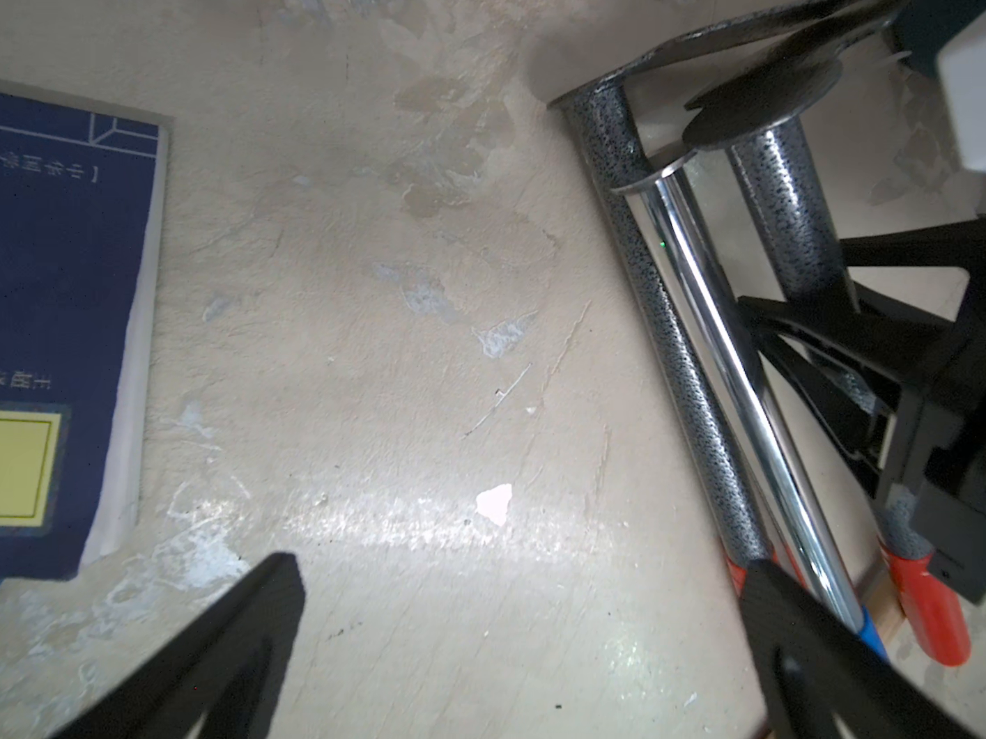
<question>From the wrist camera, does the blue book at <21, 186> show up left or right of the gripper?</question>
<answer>left</answer>
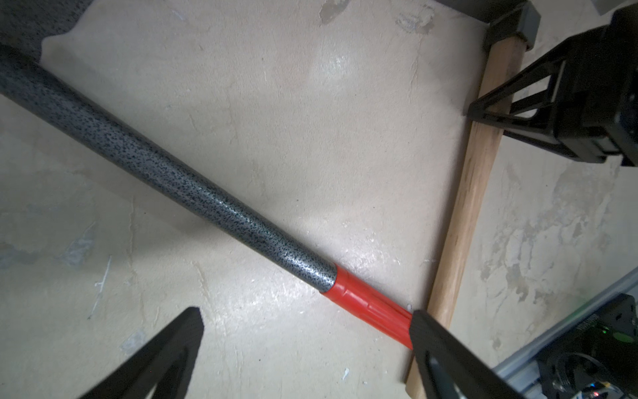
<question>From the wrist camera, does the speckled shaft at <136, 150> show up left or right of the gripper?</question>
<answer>left</answer>
